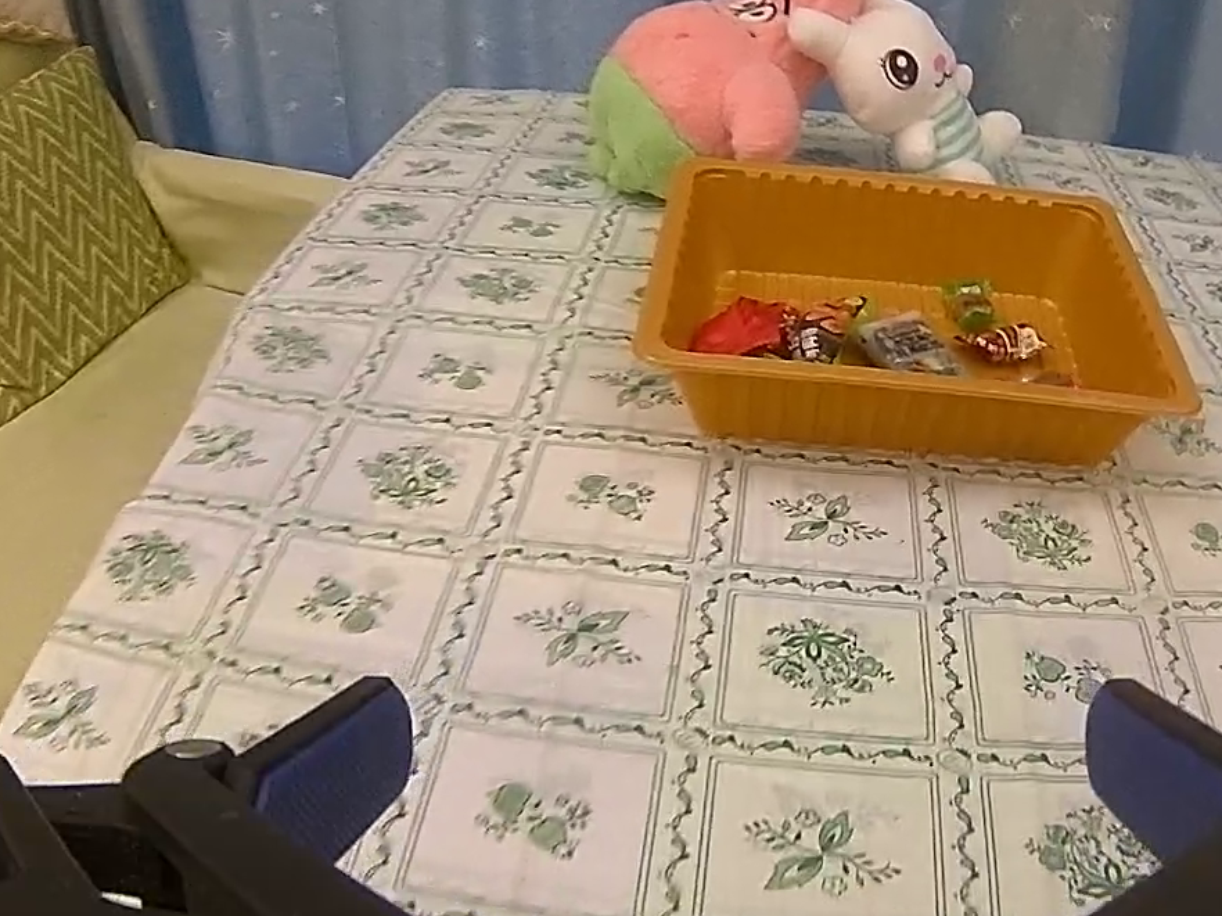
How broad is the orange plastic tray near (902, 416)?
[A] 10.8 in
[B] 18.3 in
A
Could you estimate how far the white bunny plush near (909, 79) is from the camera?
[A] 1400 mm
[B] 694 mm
B
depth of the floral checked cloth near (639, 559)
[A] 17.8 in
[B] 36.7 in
A
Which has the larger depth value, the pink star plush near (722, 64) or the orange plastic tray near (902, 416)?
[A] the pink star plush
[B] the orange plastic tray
A
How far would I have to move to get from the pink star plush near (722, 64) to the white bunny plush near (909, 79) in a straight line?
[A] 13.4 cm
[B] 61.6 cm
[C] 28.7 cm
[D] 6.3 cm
A
